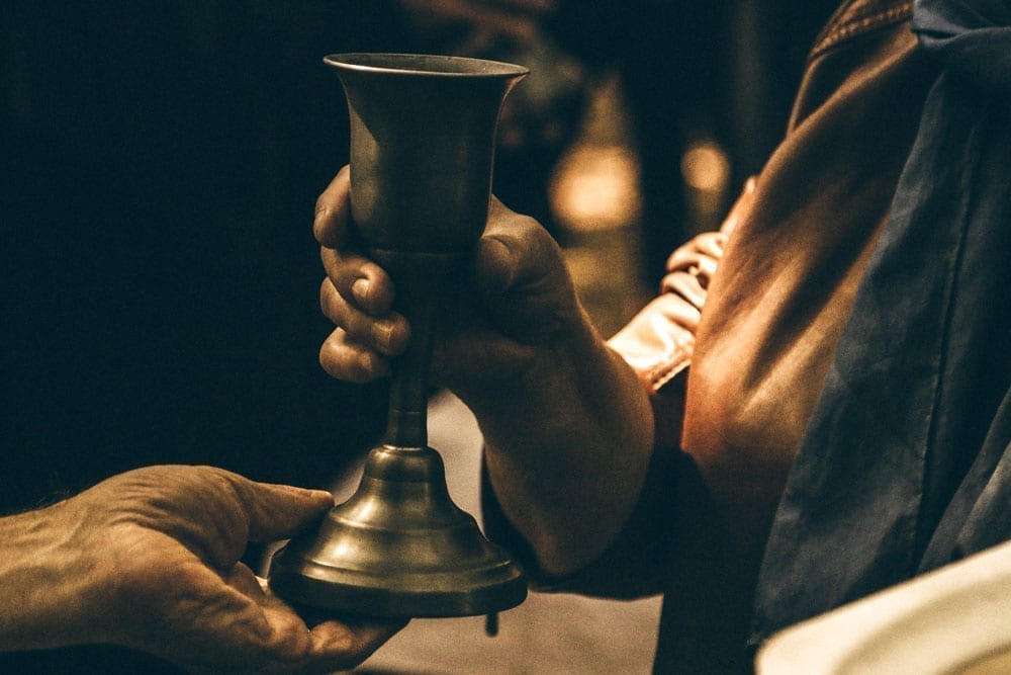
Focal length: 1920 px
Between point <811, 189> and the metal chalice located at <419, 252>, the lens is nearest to the metal chalice located at <419, 252>.
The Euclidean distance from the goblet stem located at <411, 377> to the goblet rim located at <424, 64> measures 121mm.
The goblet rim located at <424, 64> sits 726mm from the camera.
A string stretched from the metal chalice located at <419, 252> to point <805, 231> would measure 253mm.
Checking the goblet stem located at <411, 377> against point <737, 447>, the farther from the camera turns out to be point <737, 447>.
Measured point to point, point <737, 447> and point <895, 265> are 120mm apart.
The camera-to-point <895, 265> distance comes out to 805mm.
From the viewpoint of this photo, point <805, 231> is 897mm away.
